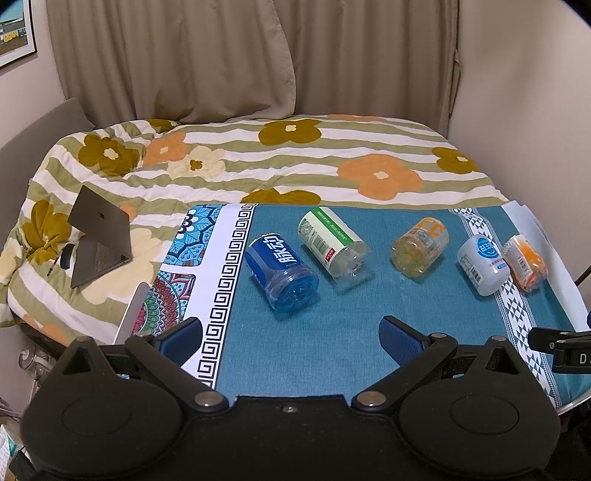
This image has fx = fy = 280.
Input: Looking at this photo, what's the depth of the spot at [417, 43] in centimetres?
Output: roughly 100.9 cm
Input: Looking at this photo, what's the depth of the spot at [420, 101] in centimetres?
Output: roughly 126.3 cm
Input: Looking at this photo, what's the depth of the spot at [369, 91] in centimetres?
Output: roughly 126.6 cm
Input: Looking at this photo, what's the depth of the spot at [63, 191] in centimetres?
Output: roughly 79.6 cm
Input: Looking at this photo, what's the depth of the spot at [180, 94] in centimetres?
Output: roughly 127.5 cm
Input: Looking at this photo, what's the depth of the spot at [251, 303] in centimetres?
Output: roughly 35.7 cm
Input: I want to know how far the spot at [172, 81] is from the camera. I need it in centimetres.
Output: roughly 119.0 cm
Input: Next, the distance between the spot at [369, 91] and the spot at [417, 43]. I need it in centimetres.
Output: roughly 41.0 cm
